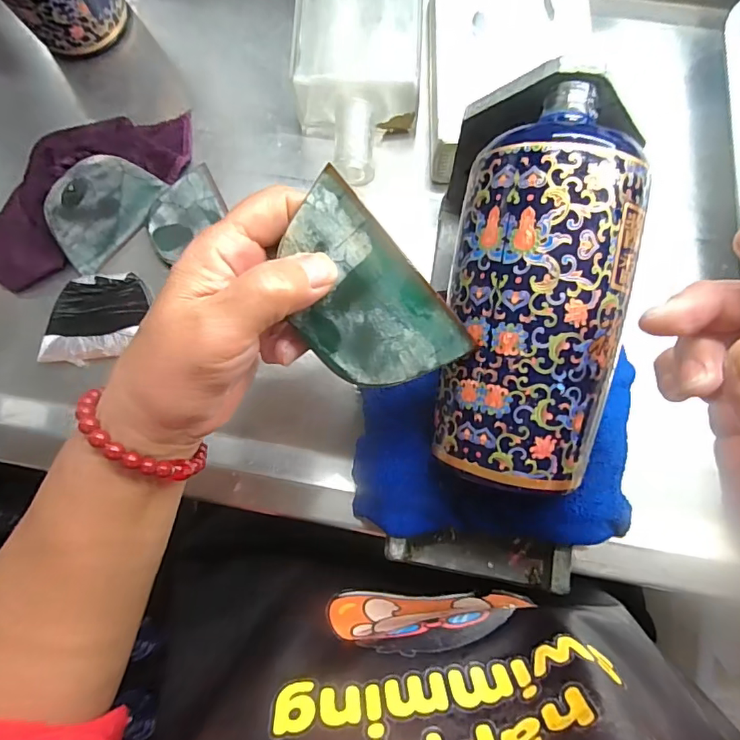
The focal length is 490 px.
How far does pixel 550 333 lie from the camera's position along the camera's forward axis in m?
0.21

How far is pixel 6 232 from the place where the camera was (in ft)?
1.15

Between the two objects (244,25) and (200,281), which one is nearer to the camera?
(200,281)

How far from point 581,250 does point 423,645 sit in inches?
7.59

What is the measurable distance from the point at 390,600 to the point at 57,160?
1.257 ft

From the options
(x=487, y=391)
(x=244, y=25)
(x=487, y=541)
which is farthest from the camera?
(x=244, y=25)

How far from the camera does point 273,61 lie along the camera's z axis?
393 mm

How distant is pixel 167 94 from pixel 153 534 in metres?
0.34

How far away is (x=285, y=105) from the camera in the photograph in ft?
1.25

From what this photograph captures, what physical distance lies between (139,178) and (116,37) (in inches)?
5.44

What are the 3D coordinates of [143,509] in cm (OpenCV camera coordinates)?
(-10.6, 6.5, 22.9)

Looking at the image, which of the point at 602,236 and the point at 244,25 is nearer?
the point at 602,236

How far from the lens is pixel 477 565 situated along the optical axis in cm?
29.5

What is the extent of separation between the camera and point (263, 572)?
381mm

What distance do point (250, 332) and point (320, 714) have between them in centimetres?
15.9

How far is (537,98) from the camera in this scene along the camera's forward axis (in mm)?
243

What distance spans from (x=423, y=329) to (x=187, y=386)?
101 mm

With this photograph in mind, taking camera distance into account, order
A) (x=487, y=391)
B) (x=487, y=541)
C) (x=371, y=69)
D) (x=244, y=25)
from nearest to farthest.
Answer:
(x=487, y=391), (x=487, y=541), (x=371, y=69), (x=244, y=25)

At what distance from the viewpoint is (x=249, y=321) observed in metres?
0.19

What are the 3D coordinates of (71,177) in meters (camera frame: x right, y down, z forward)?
(-0.209, -0.135, 0.342)

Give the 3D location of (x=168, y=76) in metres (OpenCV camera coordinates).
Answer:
(-0.163, -0.237, 0.395)

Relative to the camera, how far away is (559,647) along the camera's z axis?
0.686 ft
